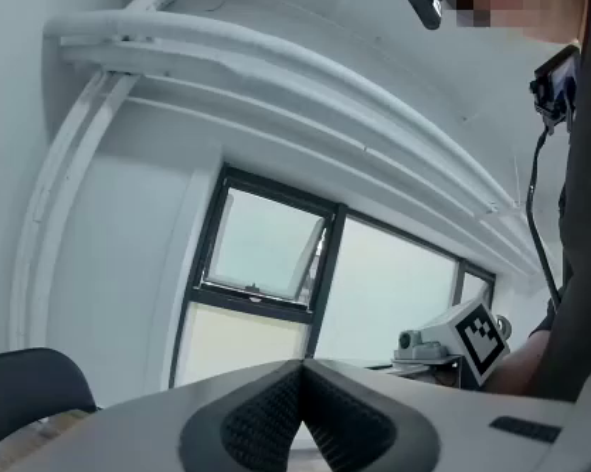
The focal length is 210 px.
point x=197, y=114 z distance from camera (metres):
1.19
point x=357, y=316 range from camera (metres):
1.72
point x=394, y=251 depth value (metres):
1.93
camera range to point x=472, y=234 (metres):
1.77
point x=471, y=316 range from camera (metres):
0.15
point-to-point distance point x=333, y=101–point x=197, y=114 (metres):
0.81
